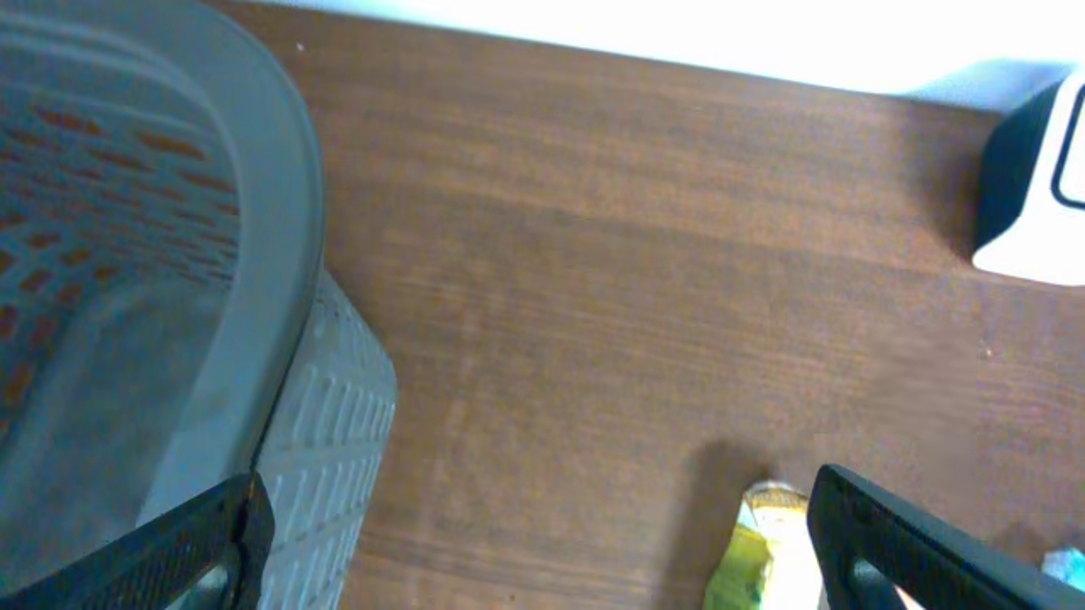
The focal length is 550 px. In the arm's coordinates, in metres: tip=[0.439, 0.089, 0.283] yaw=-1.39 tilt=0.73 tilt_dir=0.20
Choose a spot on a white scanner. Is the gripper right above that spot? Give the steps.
White scanner: pixel (1034, 187)
Spot straight below the gripper: (548, 473)
Offset right in the picture ≈ 0.321 m
Offset up in the picture ≈ 0.185 m
Picture right, in the arm's axes = (cos(yaw), sin(yaw)) = (cos(-1.39), sin(-1.39)) = (0.180, -0.984)
Picture up, in the arm's axes = (-sin(yaw), cos(yaw)) = (0.984, 0.180)
Move = offset right * picture right + offset up * picture up = 0.321 * (0.180, -0.984) + 0.185 * (0.984, 0.180) = (0.240, -0.283) m
New position = tip + move = (0.439, 0.089) + (0.240, -0.283) = (0.679, -0.194) m
Distance to move = sqrt(0.240^2 + (-0.283)^2) = 0.371 m
Lined up (within 0.02 m)? 0.371 >= 0.02, so no
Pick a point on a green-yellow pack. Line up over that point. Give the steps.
Green-yellow pack: pixel (756, 551)
Spot straight below the gripper: (548, 473)
Offset right in the picture ≈ 0.129 m
Offset up in the picture ≈ -0.045 m
Picture right, in the arm's axes = (cos(yaw), sin(yaw)) = (cos(-1.39), sin(-1.39)) = (0.180, -0.984)
Picture up, in the arm's axes = (-sin(yaw), cos(yaw)) = (0.984, 0.180)
Move = offset right * picture right + offset up * picture up = 0.129 * (0.180, -0.984) + (-0.045) * (0.984, 0.180) = (-0.021, -0.135) m
New position = tip + move = (0.439, 0.089) + (-0.021, -0.135) = (0.418, -0.046) m
Distance to move = sqrt((-0.021)^2 + (-0.135)^2) = 0.137 m
Lined up before moving (within 0.02 m)? 0.137 >= 0.02, so no
